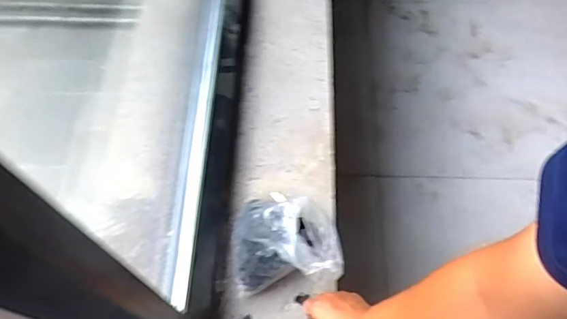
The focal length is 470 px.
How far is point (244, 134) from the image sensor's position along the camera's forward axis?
94.5cm

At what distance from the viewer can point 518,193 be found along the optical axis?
159.3 centimetres

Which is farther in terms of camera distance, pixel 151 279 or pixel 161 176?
pixel 161 176

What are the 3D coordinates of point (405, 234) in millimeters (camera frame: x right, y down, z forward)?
(442, 272, 1698)

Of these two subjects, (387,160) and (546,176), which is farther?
(387,160)

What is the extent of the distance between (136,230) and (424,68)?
4.396 ft

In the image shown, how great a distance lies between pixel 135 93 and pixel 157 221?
31.3 centimetres

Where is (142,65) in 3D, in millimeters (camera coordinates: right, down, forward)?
(-320, -213, 1067)

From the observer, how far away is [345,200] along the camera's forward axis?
1613mm

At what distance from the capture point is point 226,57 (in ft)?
3.20

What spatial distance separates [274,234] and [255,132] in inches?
11.87

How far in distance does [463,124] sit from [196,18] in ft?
3.48

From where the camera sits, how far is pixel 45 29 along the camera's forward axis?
2.54m

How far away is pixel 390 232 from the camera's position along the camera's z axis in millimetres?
1693

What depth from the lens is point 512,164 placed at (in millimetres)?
1580

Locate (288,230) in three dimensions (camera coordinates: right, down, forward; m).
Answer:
(0.008, 0.105, 0.692)

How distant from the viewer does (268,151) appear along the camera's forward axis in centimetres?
92.7

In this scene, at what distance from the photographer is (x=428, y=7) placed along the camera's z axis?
1.93 metres

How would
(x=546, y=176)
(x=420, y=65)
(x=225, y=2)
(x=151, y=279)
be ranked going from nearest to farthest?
(x=546, y=176), (x=151, y=279), (x=225, y=2), (x=420, y=65)

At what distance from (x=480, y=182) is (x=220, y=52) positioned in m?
1.04

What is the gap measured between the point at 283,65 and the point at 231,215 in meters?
0.37

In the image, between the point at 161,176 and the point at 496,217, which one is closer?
the point at 161,176

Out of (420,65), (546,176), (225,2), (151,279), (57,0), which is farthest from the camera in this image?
(57,0)
